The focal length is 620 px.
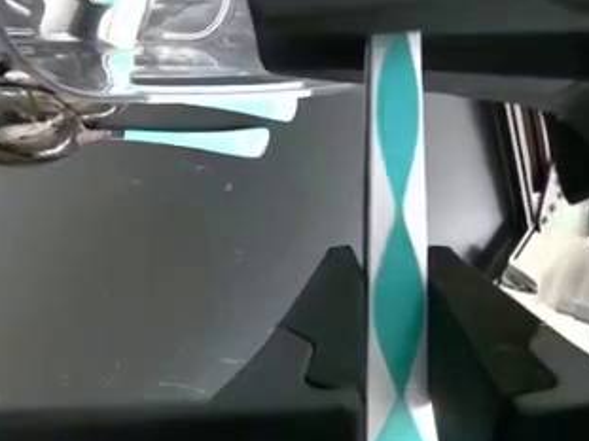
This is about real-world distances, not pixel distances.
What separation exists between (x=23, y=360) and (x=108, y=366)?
0.155ft

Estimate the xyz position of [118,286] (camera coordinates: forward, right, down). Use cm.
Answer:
(32.9, -9.1, 3.4)

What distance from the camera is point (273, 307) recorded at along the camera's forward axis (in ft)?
1.384

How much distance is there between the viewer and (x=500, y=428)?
0.200 ft

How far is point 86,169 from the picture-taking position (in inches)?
11.81

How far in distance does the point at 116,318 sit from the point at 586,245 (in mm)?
3401

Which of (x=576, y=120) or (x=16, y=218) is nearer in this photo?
(x=576, y=120)

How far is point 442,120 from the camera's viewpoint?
52.3 cm

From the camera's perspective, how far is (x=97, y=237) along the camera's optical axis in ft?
1.027

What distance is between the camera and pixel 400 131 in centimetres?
10.6

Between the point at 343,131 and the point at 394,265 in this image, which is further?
the point at 343,131

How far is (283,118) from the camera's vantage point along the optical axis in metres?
0.382

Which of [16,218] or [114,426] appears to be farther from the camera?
[16,218]

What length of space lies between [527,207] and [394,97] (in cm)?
58.0

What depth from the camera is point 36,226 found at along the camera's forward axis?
289mm

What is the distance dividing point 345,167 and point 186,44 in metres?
0.166

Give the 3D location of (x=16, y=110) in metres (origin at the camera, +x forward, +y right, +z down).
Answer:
(0.264, -0.117, -0.047)

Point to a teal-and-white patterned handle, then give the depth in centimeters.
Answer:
(394, 184), 10.5 centimeters
